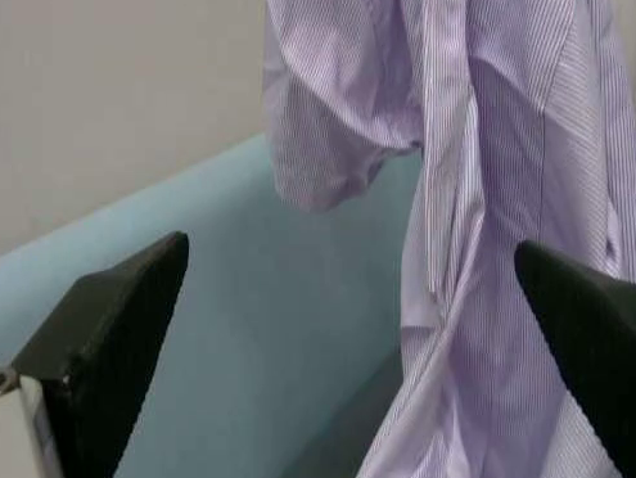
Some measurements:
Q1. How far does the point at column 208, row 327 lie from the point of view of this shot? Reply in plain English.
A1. The estimated depth of the point at column 208, row 327 from the camera is 0.590 m.

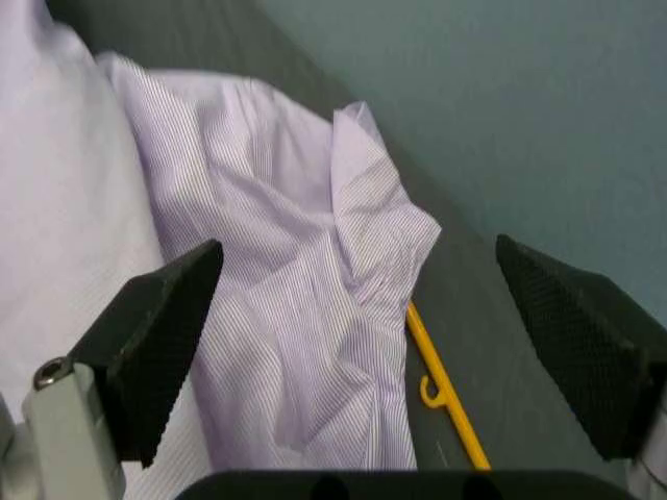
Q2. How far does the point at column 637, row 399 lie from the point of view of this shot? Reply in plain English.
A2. The estimated depth of the point at column 637, row 399 from the camera is 0.068 m.

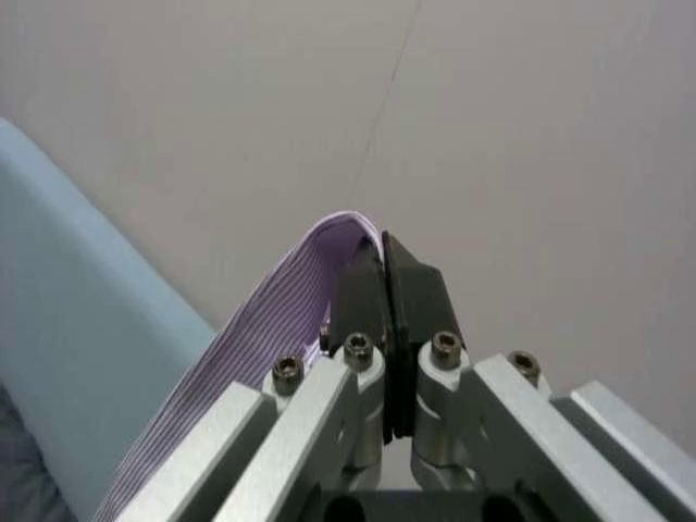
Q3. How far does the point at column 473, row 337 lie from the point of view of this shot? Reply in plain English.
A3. The estimated depth of the point at column 473, row 337 from the camera is 0.523 m.

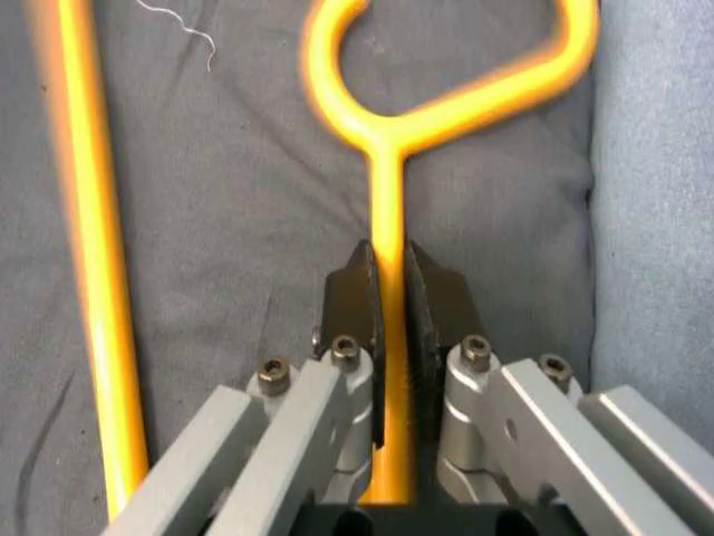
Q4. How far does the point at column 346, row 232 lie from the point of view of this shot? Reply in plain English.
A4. The estimated depth of the point at column 346, row 232 from the camera is 0.152 m.

